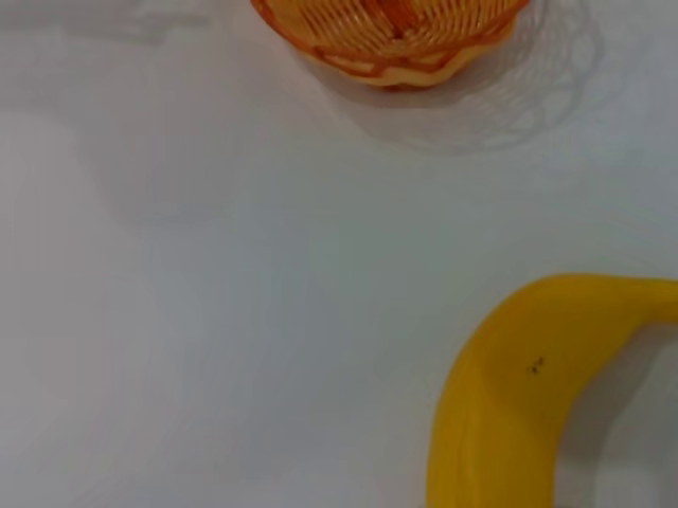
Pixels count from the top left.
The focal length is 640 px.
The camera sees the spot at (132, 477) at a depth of 221 mm.
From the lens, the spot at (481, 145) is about 259 mm away.
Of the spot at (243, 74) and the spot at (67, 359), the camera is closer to the spot at (67, 359).
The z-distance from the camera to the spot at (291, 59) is 296 mm.
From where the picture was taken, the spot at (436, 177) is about 256 mm away.
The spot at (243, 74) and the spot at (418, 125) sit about 88 mm from each other.
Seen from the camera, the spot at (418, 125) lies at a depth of 268 mm.
